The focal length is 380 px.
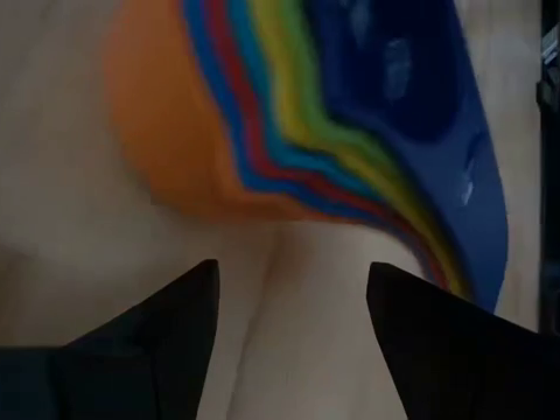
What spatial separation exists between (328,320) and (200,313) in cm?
8.7

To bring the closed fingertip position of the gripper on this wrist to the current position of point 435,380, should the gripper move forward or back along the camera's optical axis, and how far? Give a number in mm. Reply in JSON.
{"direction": "back", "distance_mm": 36}

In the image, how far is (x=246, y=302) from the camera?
5.12 inches

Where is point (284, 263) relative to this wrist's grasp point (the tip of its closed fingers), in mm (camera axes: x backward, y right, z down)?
(-35, -4, 0)

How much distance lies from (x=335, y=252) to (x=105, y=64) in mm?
112

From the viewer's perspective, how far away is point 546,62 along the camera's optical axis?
47.4 centimetres

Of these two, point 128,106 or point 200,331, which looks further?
point 128,106

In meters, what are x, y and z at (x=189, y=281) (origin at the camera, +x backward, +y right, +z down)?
(-0.087, -0.021, 0.017)

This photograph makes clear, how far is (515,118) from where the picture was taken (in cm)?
37.8

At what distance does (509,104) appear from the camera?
1.218ft

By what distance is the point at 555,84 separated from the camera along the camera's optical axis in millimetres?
453

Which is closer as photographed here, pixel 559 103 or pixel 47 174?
pixel 47 174

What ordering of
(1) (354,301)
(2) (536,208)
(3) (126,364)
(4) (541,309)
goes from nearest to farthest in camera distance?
(3) (126,364) → (1) (354,301) → (4) (541,309) → (2) (536,208)

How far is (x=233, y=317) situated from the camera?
0.413ft

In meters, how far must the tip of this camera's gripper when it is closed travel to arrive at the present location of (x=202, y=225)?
0.036

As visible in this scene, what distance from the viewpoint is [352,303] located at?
0.558ft

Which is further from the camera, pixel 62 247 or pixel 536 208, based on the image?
pixel 536 208

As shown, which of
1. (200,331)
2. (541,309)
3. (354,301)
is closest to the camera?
(200,331)

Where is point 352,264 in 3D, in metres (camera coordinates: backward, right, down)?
(-0.173, 0.033, 0.025)

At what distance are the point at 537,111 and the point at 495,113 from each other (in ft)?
0.504

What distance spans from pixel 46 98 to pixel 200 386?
0.267ft

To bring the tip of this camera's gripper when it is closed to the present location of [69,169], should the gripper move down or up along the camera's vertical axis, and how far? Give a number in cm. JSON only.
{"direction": "up", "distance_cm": 3.1}

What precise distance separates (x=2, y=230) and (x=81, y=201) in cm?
1.9

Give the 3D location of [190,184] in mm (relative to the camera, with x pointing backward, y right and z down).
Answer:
(-118, -28, -8)

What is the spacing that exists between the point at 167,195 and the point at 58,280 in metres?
0.038

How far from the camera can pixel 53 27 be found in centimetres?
9.8

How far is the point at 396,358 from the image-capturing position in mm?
89
